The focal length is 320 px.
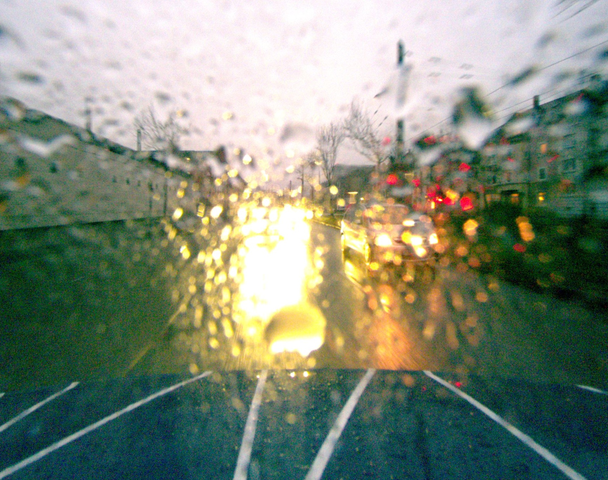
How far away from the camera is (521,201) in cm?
5127

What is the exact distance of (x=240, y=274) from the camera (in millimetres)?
7953

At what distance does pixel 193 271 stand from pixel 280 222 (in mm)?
8680

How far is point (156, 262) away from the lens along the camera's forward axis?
8.79 m

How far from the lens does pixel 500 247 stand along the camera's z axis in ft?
39.0

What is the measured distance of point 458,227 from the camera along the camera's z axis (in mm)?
22153

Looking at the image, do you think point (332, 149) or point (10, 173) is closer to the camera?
point (10, 173)

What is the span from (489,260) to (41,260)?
11997 millimetres

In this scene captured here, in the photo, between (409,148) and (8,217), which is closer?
(8,217)

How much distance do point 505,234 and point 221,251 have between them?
1405 cm

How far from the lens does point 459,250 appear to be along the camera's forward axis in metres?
10.9

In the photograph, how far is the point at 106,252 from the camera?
33.0 ft

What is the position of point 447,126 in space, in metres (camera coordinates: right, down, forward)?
(12.81, -10.42, 29.87)

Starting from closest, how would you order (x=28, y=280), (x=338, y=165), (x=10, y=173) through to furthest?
(x=28, y=280)
(x=10, y=173)
(x=338, y=165)

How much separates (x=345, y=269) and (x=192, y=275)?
3.93 metres

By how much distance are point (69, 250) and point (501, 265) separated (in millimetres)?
12972

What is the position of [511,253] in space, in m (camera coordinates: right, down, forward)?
(5.90, 0.32, 10.11)

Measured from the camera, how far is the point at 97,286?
605cm

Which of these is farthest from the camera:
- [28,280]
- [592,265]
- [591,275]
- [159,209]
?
[159,209]

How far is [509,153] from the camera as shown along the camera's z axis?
52.1m

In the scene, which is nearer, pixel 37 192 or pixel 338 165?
pixel 37 192

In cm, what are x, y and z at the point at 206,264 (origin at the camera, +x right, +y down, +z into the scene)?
(-288, 70, 897)

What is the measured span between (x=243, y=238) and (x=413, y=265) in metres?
10.2
